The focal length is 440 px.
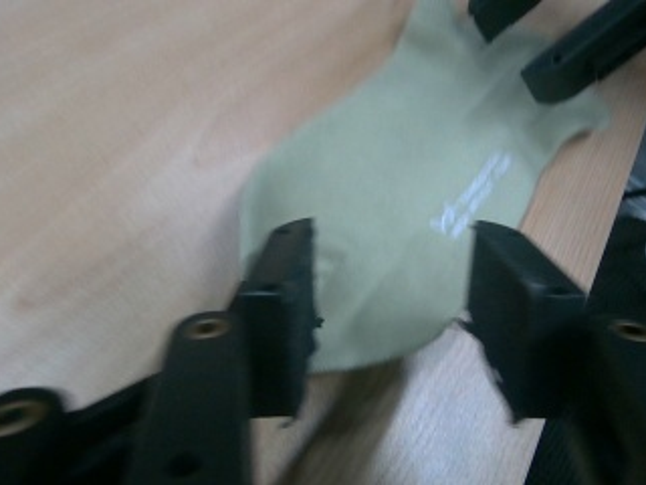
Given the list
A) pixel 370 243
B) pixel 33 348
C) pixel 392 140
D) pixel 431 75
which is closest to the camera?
pixel 33 348

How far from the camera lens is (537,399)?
73 millimetres

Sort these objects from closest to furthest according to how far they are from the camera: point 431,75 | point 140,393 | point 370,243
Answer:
1. point 140,393
2. point 370,243
3. point 431,75

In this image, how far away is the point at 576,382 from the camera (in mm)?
68

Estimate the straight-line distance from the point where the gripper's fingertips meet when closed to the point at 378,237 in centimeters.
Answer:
2.3

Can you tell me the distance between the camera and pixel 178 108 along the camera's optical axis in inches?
5.83

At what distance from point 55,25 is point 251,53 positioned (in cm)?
6.6

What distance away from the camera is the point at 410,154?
0.153 meters

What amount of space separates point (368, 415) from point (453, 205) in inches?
2.91

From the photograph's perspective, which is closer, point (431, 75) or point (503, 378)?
point (503, 378)

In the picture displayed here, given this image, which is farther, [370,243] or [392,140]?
[392,140]

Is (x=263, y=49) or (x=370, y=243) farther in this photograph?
(x=263, y=49)

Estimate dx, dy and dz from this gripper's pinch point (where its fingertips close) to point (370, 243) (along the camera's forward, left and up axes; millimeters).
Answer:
(19, 3, 7)

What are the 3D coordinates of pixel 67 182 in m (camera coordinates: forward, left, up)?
(0.128, 0.071, 0.017)

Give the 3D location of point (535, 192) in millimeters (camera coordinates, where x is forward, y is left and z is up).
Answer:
(160, -80, 19)

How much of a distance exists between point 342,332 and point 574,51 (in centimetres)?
12.1

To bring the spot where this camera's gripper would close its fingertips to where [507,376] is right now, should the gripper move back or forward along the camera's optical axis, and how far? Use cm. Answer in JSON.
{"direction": "back", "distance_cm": 3.4}

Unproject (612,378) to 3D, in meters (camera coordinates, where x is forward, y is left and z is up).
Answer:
(0.057, -0.039, -0.019)

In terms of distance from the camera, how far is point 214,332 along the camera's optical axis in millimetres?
69

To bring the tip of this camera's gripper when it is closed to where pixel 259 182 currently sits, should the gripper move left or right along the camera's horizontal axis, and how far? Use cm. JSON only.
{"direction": "left", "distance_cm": 3.6}

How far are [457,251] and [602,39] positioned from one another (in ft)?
0.282

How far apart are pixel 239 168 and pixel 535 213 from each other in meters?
0.106

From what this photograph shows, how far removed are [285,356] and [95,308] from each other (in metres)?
0.064

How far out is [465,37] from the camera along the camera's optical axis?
0.184m

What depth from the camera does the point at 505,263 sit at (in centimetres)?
7.9

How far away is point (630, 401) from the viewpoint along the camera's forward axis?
2.02 inches

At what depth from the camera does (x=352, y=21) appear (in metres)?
0.189
